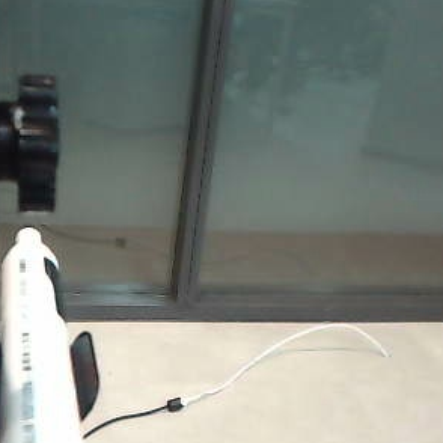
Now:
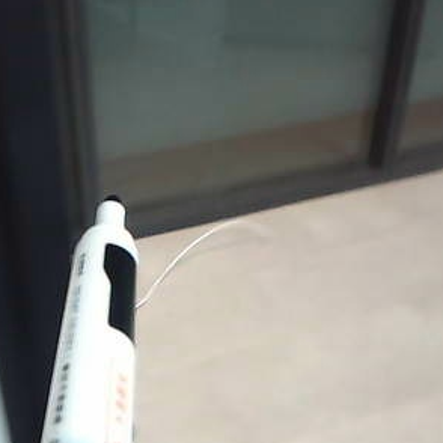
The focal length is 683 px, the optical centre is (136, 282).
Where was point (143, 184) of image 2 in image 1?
[248, 266]
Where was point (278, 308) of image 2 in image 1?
[377, 430]
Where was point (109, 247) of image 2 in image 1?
moved
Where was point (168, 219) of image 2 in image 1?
[268, 307]
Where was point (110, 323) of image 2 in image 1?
moved
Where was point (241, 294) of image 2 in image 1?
[336, 405]
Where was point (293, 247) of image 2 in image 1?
[405, 368]
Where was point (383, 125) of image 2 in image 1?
out of view
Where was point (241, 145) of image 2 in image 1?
[365, 245]
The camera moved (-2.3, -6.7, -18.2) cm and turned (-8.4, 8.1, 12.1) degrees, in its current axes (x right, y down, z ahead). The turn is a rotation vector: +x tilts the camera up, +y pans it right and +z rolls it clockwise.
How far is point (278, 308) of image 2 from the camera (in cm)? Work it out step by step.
Match in image 1: (377, 430)
Lens distortion: small
Corrected for the turn = (377, 430) rotated by (8.4, -8.1, -12.1) degrees = (284, 284)
Parallax in y = 284 - 308 = -24 px
Pixels from centre = 284 - 282 = 2 px
Depth = (focal length * move down - pixels from centre * move ahead) / parallax = (683 * (-6.7) - 2 * (-18.2)) / (-24) = (-4576.1 - (-36.4)) / (-24) = -4539.7 / (-24) = 189.2 cm
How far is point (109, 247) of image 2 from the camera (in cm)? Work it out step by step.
Match in image 1: it moved, so can't triangulate
Depth ≈ 15.9 cm
